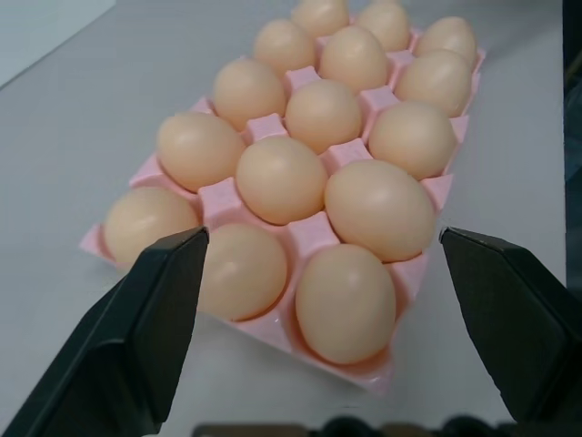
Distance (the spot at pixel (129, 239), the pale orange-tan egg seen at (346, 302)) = 8.4 cm
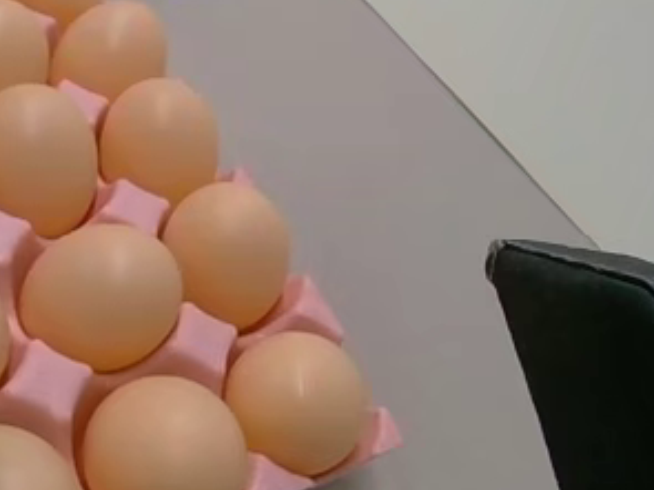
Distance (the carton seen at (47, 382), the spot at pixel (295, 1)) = 27.9 cm
